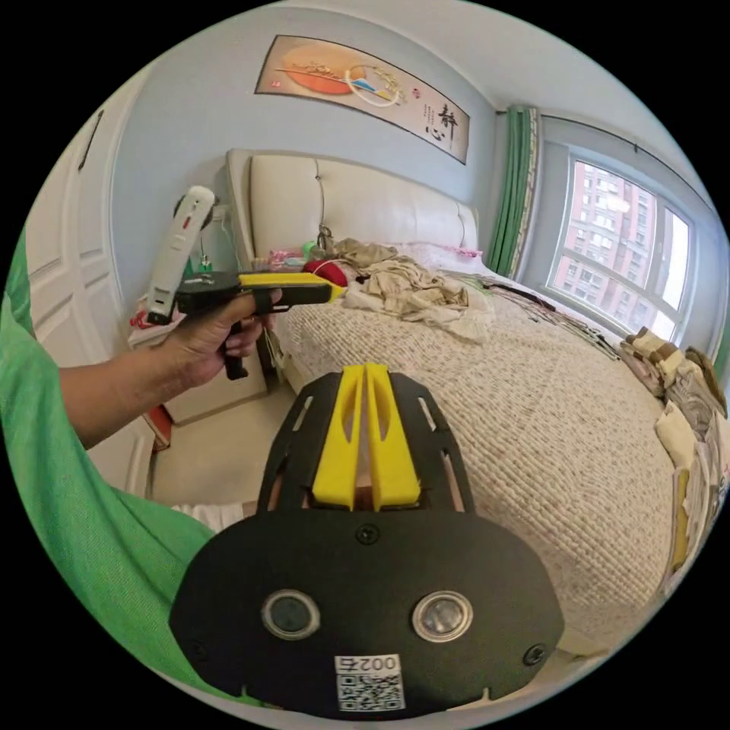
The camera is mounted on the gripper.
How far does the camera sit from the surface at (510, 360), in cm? 53.5 cm.
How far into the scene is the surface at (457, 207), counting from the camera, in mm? 1729 mm.
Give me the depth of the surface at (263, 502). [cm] 5.5 cm.
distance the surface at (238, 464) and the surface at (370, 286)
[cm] 103.0 cm.
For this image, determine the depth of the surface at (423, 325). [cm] 58.5 cm.
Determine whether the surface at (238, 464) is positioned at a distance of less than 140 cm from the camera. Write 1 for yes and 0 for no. 1
